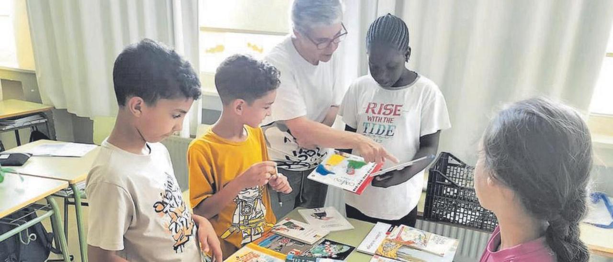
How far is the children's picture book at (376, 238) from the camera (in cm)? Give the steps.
Edges: (387, 223), (364, 253)
Physical size ~ 12.7 cm
Apparent size = sqrt((387 - 364)**2 + (253 - 223)**2) = 38 px
Focal length ~ 410 px
Depth = focal length * physical size / apparent size = 410 * 12.7 / 38 = 137.0 cm
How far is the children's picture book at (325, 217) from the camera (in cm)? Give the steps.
Edges: (297, 210), (354, 227)
Physical size ~ 21.9 cm
Apparent size = sqrt((354 - 297)**2 + (227 - 210)**2) = 59 px
Depth = focal length * physical size / apparent size = 410 * 21.9 / 59 = 152.2 cm
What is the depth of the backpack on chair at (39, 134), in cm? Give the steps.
Edges: (29, 138), (50, 138)
Physical size ~ 16.9 cm
Apparent size = 50 - 29 = 21 px
Depth = focal length * physical size / apparent size = 410 * 16.9 / 21 = 330.0 cm
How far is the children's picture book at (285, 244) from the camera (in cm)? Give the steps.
Edges: (252, 243), (312, 246)
Physical size ~ 19.3 cm
Apparent size = sqrt((312 - 252)**2 + (246 - 243)**2) = 60 px
Depth = focal length * physical size / apparent size = 410 * 19.3 / 60 = 131.9 cm
